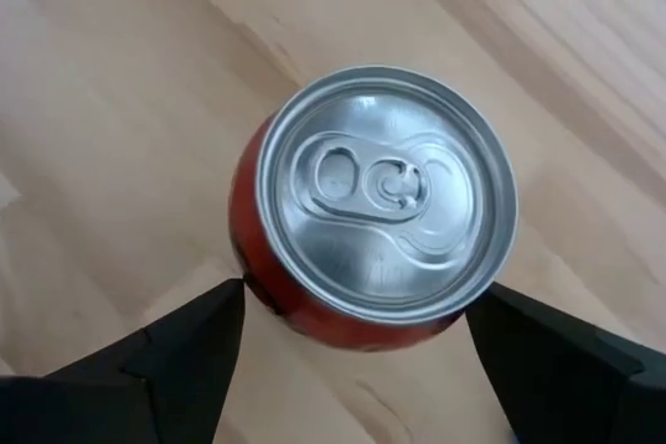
Query: The red can located at (381, 189) closer than 0.09 m to the fingertips? Reply YES or NO.
Result: YES
